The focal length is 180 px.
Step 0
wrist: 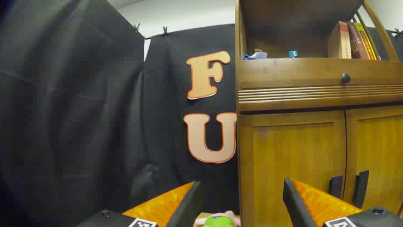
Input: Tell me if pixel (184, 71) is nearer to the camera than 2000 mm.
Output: Yes
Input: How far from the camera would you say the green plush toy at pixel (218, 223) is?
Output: Approx. 579 mm
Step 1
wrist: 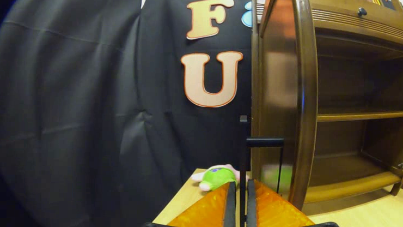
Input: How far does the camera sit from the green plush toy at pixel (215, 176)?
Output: Approx. 639 mm
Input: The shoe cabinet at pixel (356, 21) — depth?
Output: Approx. 254 mm
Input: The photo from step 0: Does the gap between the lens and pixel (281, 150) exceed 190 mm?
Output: Yes
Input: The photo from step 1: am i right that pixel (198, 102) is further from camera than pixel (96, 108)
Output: Yes
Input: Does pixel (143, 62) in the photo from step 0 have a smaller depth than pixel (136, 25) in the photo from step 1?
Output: No
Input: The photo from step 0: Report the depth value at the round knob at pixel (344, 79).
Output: Approx. 330 mm
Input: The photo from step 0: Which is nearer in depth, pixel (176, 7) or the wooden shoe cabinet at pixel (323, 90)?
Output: The wooden shoe cabinet at pixel (323, 90)
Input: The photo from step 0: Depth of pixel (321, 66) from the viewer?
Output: Approx. 357 mm
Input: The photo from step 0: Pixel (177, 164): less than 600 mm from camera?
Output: No
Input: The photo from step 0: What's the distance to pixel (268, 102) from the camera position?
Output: Approx. 398 mm
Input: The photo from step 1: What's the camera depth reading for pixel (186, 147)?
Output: Approx. 1039 mm
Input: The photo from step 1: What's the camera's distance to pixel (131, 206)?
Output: Approx. 754 mm
